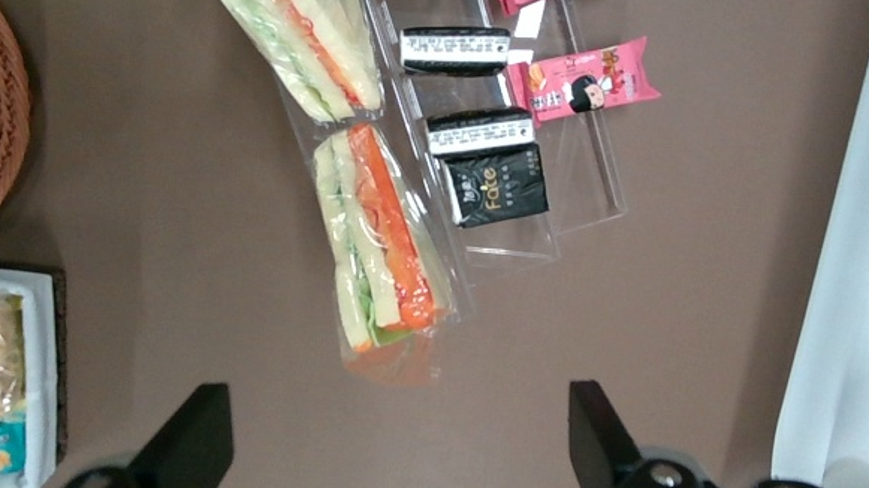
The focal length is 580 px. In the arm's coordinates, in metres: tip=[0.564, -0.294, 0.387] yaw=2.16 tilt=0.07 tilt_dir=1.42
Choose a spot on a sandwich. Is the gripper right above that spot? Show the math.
Sandwich: at (383, 250)
Spot straight below the gripper: (409, 228)
Error right in the image: about -0.014 m
Error up in the image: about -0.011 m
Image right, in the arm's axes = (cos(yaw), sin(yaw)) = (cos(2.16), sin(2.16)) = (-0.556, 0.831)
Image up, in the arm's axes = (-sin(yaw), cos(yaw)) = (-0.831, -0.556)
Move = error right * image right + error up * image up = -0.014 * (-0.556, 0.831) + (-0.011) * (-0.831, -0.556) = (0.017, -0.006) m
New position = tip + move = (0.564, -0.294) + (0.017, -0.006) = (0.581, -0.300) m
Distance to move = sqrt(0.017^2 + (-0.006)^2) = 0.018 m
Lined up (within 0.02 m)? 0.018 < 0.02, so yes
